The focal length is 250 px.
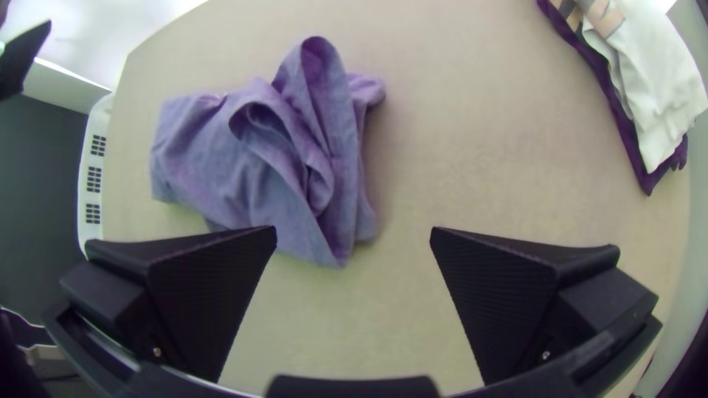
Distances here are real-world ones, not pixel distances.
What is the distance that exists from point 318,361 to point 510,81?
1.180ft

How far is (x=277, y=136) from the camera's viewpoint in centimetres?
18.6

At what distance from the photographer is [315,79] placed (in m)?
0.184

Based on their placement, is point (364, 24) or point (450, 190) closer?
point (450, 190)

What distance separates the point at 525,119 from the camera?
0.645 feet

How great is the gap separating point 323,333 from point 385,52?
0.985 feet

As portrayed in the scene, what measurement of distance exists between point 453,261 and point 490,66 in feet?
0.681

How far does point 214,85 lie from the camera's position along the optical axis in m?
0.300

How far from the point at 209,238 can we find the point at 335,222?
0.140 m

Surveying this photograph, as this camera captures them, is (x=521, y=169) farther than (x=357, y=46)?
No

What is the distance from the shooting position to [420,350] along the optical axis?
19.7 cm

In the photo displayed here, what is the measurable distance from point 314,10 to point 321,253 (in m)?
0.278

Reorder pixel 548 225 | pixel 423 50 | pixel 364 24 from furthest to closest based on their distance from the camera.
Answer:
pixel 364 24
pixel 423 50
pixel 548 225

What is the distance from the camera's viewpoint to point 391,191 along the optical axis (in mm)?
224

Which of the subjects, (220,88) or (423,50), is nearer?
(423,50)

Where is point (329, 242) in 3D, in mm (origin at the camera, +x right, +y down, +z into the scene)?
(-21, 60, 202)

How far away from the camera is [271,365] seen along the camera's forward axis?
236 millimetres

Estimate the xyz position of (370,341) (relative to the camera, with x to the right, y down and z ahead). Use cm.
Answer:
(1.6, 17.3, 21.1)

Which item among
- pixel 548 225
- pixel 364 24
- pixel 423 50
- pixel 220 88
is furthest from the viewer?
pixel 220 88

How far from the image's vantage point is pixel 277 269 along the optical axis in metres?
0.246

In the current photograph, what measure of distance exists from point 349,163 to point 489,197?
12.6 centimetres

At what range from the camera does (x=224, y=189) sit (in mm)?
233

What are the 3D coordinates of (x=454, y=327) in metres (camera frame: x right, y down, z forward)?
(0.095, 0.150, 0.192)
